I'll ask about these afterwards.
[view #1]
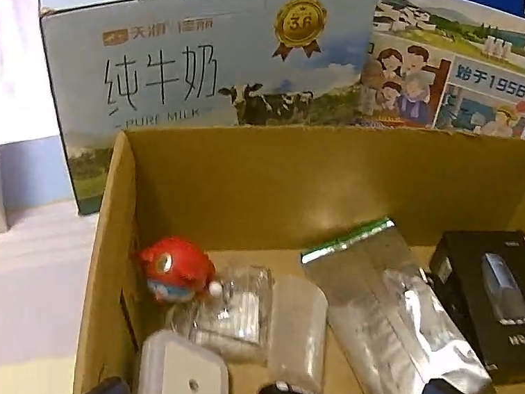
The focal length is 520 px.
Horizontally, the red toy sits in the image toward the left.
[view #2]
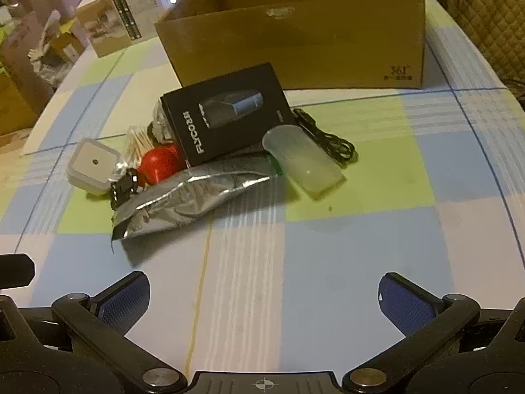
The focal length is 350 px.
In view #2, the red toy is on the left.
